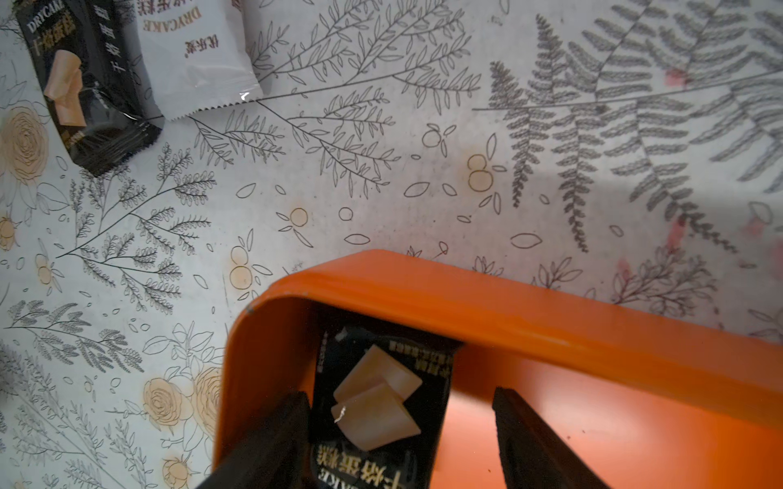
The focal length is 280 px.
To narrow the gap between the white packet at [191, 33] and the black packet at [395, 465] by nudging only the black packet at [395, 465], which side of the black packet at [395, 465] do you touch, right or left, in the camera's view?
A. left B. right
B. right
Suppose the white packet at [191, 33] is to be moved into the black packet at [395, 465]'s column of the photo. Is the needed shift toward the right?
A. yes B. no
A. yes
